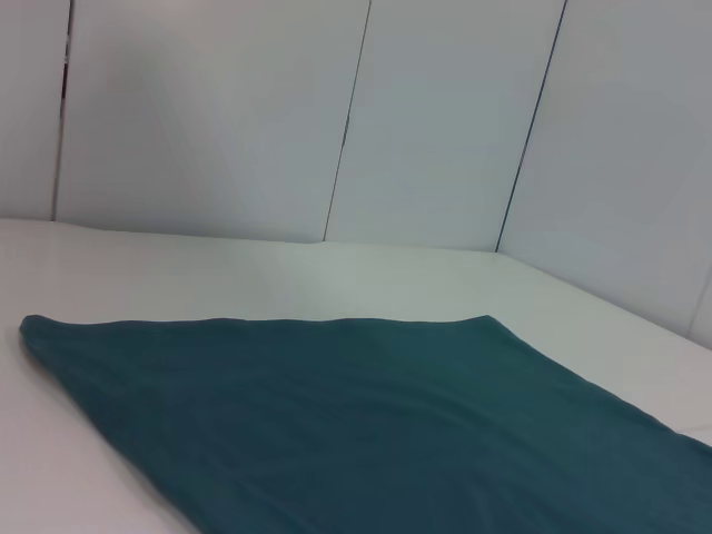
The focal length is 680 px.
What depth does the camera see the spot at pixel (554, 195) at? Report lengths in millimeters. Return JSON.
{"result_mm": 1167}
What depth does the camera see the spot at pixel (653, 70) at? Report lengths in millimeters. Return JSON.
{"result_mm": 1022}
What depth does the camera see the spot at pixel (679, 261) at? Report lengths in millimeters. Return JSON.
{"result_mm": 989}
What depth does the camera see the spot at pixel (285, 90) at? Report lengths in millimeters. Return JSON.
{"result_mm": 955}
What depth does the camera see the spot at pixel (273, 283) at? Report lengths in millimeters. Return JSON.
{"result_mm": 824}
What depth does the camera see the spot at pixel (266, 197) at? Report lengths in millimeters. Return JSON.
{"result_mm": 997}
